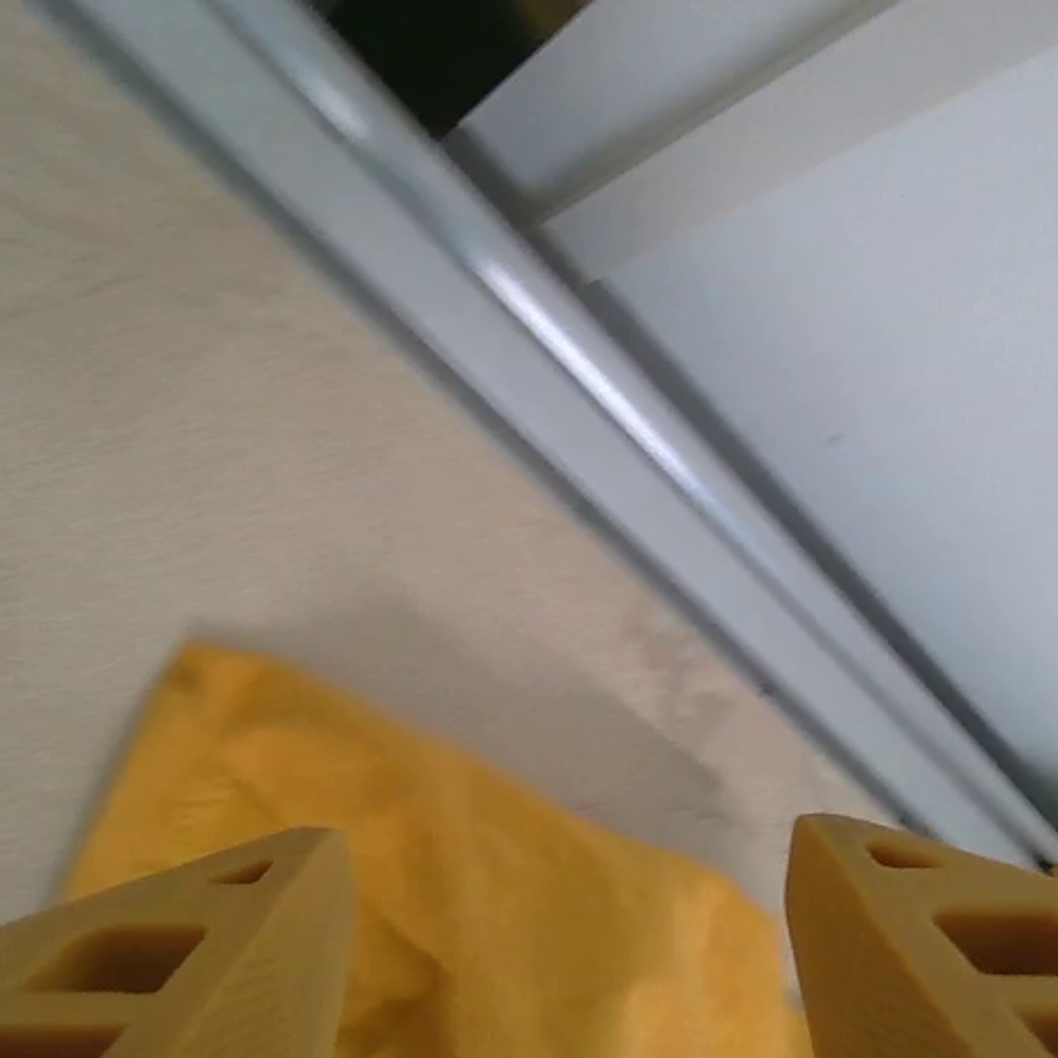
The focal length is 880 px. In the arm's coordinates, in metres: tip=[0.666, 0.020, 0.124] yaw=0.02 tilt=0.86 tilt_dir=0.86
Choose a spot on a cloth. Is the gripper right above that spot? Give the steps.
Cloth: at (534, 948)
Spot straight below the gripper: (266, 772)
Offset right in the picture ≈ 0.054 m
Offset up in the picture ≈ -0.037 m
Picture right, in the arm's axes = (cos(yaw), sin(yaw)) = (cos(0.02), sin(0.02)) = (1.000, 0.020)
Picture up, in the arm's axes = (-sin(yaw), cos(yaw)) = (-0.020, 1.000)
Move = offset right × picture right + offset up × picture up = 0.054 × (1.000, 0.020) + (-0.037) × (-0.020, 1.000) = (0.055, -0.036) m
Goal = tip + move = (0.666, 0.020) + (0.055, -0.036) = (0.721, -0.016) m
Length of the move = √(0.055² + (-0.036)²) = 0.066 m
Lined up (within 0.02 m)? 0.066 ≥ 0.02, so no
